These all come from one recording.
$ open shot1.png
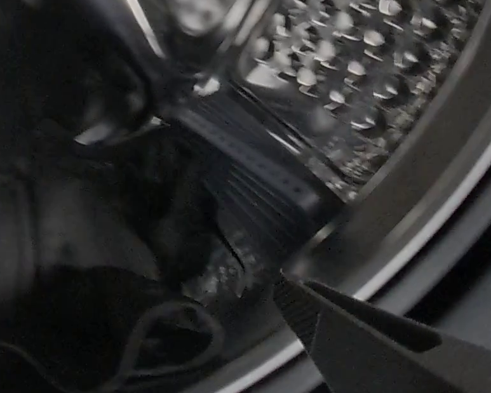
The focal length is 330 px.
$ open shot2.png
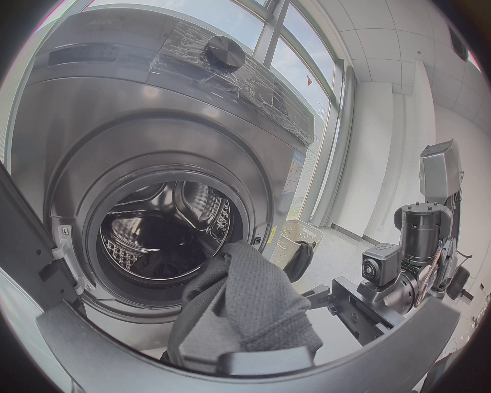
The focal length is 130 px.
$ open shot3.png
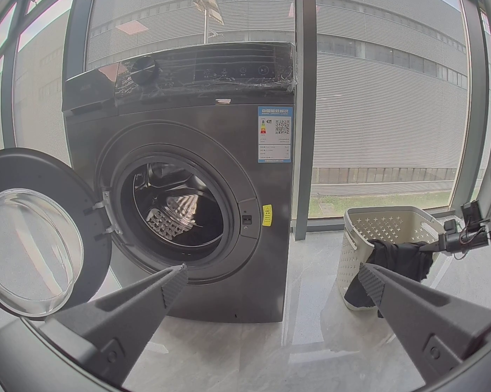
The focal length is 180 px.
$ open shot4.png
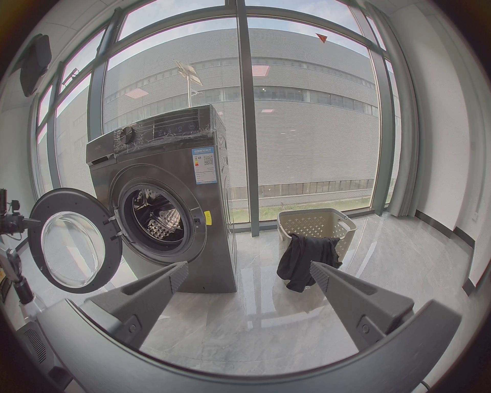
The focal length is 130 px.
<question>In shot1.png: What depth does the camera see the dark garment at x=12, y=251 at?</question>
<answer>0.141 m</answer>
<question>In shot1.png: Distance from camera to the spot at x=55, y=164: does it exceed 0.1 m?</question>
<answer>yes</answer>
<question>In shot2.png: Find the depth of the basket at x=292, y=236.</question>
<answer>0.997 m</answer>
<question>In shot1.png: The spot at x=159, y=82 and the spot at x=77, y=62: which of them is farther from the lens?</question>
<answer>the spot at x=159, y=82</answer>
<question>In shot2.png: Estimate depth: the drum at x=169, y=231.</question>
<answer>0.493 m</answer>
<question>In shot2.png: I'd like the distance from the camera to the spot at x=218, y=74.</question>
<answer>0.138 m</answer>
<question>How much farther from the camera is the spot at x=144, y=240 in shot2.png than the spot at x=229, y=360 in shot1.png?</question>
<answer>0.312 m</answer>
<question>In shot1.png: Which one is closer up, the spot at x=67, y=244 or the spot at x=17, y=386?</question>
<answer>the spot at x=17, y=386</answer>
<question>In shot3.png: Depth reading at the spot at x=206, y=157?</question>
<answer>0.375 m</answer>
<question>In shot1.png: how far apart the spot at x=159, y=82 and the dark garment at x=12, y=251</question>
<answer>0.197 m</answer>
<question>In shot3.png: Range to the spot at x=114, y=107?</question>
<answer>0.333 m</answer>
